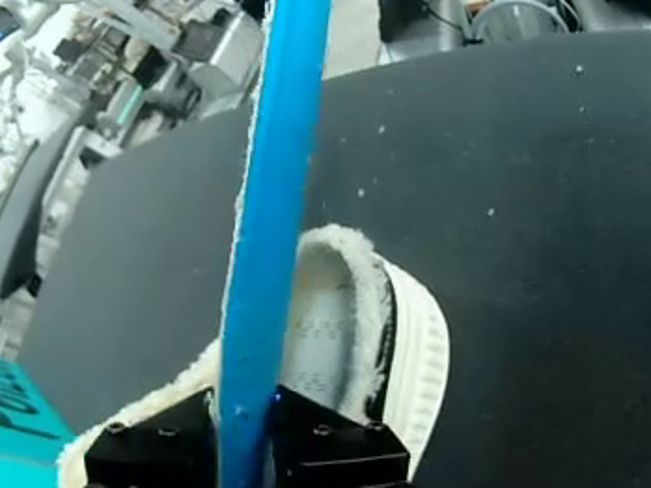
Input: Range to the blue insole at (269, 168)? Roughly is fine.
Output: 8 cm.
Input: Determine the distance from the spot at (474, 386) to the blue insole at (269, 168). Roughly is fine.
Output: 12 cm.
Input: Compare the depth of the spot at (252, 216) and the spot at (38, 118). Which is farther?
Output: The spot at (38, 118).
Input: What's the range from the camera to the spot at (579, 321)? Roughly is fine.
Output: 13 cm.
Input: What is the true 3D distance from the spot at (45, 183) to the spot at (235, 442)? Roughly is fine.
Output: 124 cm.
